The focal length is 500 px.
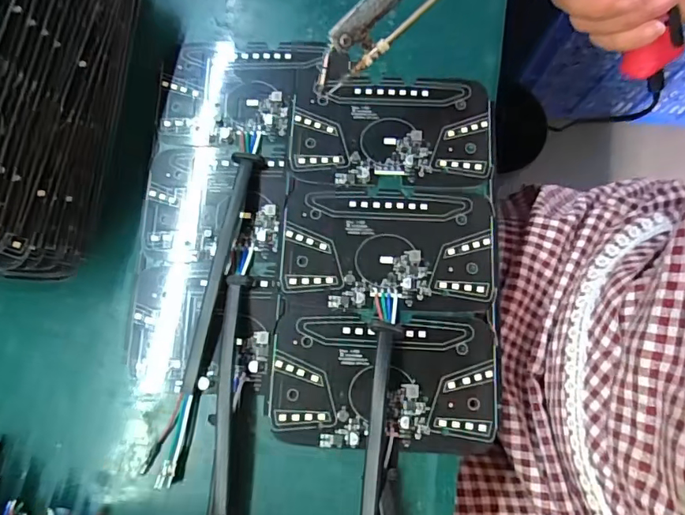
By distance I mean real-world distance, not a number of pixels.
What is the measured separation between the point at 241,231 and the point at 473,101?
176 millimetres

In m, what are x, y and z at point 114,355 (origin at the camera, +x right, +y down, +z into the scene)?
(-0.138, 0.059, 0.301)

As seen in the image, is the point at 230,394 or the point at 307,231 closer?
the point at 230,394

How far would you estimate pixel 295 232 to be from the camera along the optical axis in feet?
1.032

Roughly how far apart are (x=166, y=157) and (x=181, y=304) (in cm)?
10.0

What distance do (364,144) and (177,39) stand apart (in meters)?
0.153

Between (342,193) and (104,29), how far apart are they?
176 millimetres

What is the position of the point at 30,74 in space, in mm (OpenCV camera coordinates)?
(-165, -96, 264)

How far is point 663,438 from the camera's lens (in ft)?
0.840

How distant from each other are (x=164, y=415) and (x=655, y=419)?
277 millimetres

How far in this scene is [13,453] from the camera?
0.950 feet

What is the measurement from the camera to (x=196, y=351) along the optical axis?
30.0cm

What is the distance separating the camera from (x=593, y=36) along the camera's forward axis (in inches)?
11.39

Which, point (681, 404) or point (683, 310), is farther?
point (683, 310)

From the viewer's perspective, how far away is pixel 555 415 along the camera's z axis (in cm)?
37.4

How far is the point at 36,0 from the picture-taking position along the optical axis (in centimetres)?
26.4

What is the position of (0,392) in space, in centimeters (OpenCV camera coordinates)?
(-20.4, 8.0, 29.7)

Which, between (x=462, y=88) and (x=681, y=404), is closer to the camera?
(x=681, y=404)

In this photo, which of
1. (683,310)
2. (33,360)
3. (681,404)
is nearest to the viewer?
(681,404)

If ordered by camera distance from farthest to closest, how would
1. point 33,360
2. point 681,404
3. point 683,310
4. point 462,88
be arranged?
point 462,88, point 33,360, point 683,310, point 681,404

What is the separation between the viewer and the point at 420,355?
0.296 m

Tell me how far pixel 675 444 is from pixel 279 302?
0.715 feet

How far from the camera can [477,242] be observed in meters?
0.311
